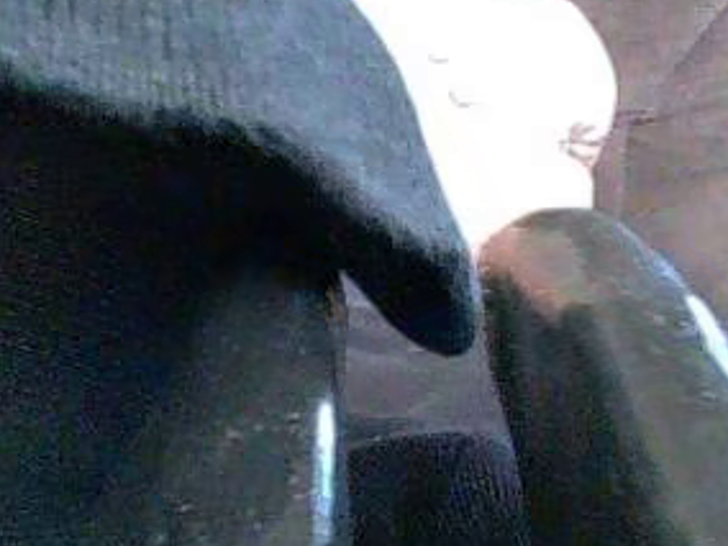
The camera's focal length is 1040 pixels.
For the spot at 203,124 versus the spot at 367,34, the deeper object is the spot at 367,34.
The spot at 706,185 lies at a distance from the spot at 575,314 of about 31.2 inches.
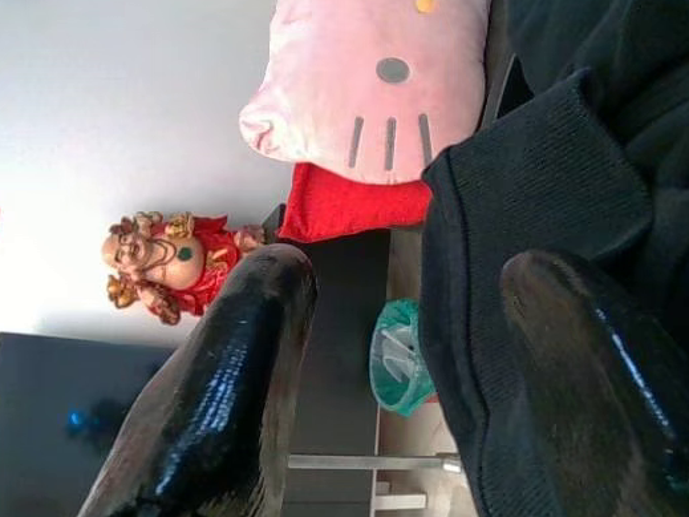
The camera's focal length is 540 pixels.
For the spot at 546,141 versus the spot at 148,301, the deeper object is the spot at 148,301.
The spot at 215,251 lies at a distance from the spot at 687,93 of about 58.0 inches.
